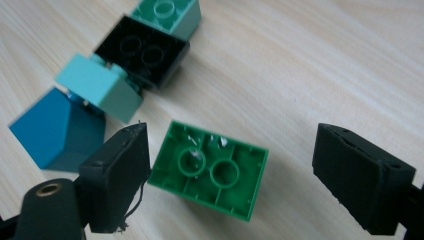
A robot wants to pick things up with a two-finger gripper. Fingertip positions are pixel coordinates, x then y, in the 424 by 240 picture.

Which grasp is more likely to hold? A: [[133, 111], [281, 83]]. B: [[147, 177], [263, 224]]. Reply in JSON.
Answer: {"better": "B", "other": "misses"}

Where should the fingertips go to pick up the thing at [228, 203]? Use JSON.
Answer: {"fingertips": [[194, 224], [227, 123]]}

